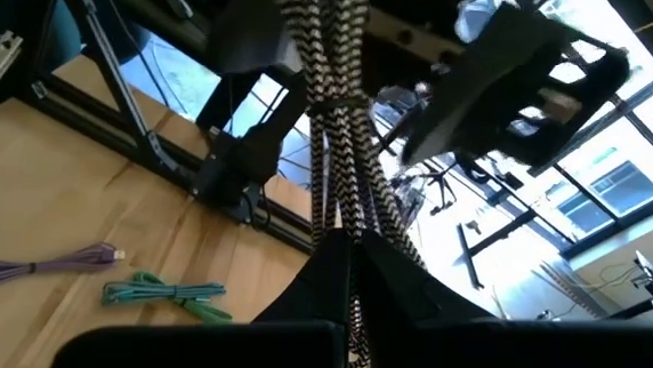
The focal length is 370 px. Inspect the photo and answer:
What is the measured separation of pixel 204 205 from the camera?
0.666 metres

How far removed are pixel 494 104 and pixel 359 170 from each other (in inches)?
3.20

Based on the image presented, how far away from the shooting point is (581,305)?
376.8 cm

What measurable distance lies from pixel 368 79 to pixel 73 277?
18.24 inches

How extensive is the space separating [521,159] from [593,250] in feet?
16.799

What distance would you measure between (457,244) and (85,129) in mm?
3281

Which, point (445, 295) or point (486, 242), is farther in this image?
point (486, 242)

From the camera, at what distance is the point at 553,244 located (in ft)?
15.021

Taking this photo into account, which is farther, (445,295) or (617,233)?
(617,233)

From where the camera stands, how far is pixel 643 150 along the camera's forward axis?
155.29 inches

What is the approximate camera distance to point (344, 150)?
0.093m

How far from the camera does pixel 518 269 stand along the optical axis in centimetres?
382.0

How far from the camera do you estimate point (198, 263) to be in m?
0.583

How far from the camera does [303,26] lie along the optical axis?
0.083 metres

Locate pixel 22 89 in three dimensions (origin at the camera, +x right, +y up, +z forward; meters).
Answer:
(-0.465, 0.144, 0.549)

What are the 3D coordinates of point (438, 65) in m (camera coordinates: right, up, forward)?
(0.049, 0.051, 0.159)
